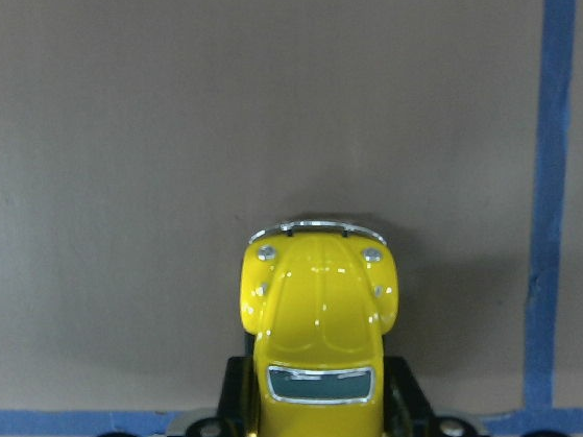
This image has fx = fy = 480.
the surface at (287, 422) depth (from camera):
13.1 centimetres
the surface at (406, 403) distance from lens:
12.8 centimetres
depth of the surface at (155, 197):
15.9 centimetres
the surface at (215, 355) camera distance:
16.7 centimetres
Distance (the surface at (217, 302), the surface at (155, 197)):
4.1 centimetres
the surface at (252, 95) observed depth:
15.5 centimetres
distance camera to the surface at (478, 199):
16.1 centimetres
